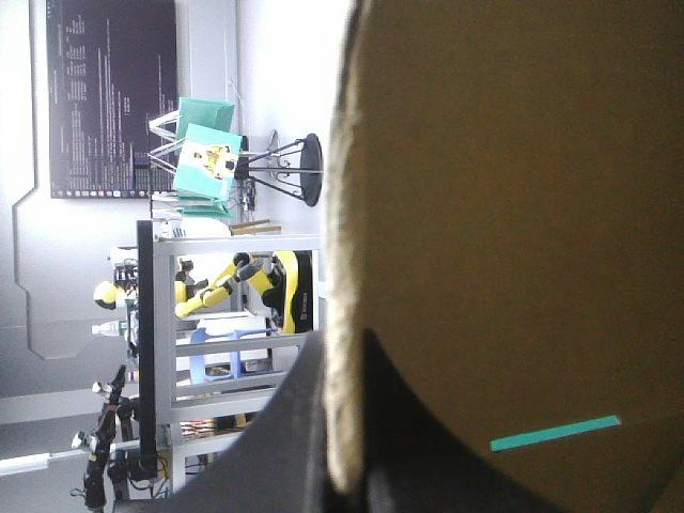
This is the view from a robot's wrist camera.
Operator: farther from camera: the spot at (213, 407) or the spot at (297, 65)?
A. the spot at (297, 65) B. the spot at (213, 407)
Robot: A. the spot at (297, 65)
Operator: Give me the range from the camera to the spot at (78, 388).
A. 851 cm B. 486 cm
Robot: B. 486 cm
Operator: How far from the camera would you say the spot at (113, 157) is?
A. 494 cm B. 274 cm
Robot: A. 494 cm
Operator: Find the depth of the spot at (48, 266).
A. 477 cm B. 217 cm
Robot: A. 477 cm
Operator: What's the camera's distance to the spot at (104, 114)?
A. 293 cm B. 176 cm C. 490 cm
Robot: C. 490 cm
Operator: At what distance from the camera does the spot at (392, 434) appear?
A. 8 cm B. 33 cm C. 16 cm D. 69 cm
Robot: A. 8 cm
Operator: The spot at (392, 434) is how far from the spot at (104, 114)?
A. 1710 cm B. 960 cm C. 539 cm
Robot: C. 539 cm
